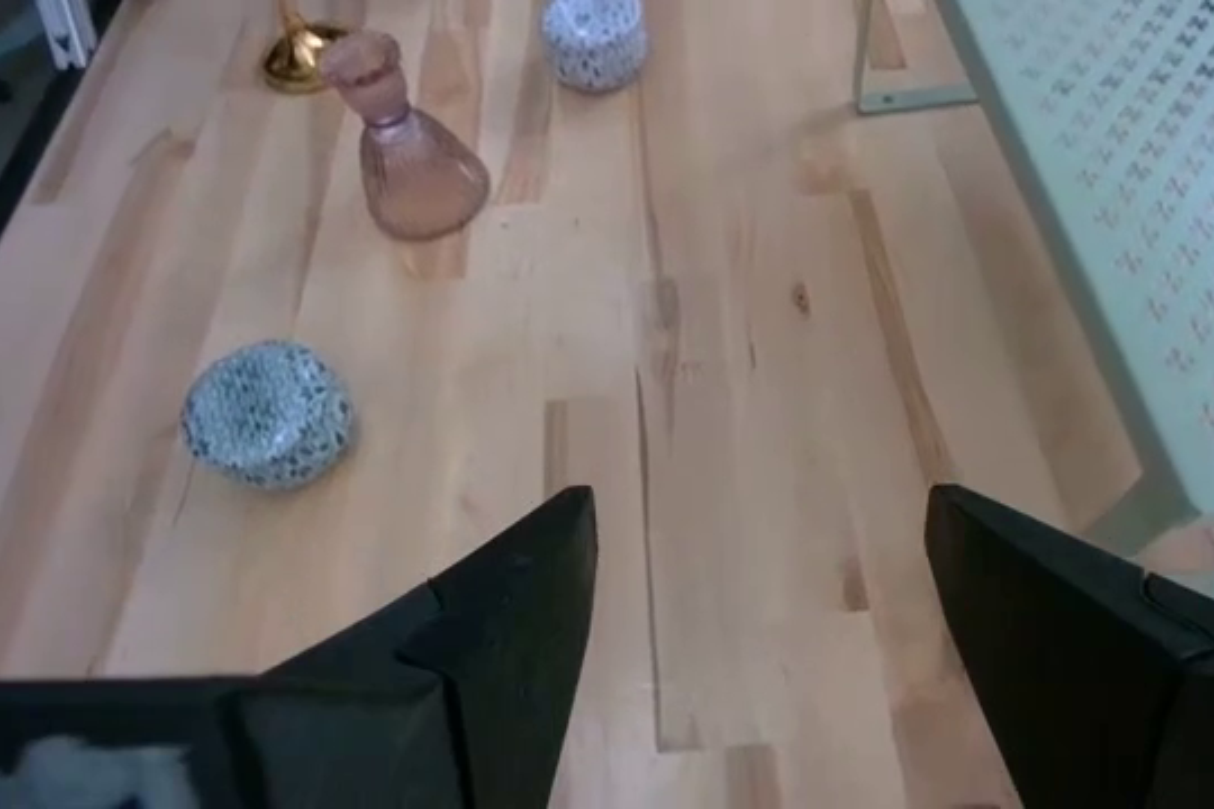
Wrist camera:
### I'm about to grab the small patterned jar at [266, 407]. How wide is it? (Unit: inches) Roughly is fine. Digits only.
3

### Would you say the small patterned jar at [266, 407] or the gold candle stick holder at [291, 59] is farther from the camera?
gold candle stick holder

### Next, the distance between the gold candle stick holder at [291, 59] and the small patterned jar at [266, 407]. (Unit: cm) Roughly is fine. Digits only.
30

